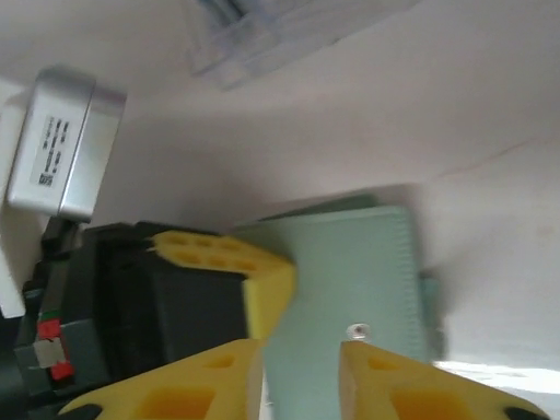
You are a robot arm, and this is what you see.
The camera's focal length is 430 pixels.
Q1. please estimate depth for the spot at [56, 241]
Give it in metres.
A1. I'd say 0.170 metres.

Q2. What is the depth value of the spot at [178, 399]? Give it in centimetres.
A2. 7.3 centimetres, roughly.

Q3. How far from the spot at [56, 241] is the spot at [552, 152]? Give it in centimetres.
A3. Roughly 19.5 centimetres.

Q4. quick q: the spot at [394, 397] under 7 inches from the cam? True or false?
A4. true

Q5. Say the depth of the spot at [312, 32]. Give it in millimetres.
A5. The depth is 192 millimetres.

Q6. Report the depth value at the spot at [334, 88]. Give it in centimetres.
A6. That's 19.2 centimetres.

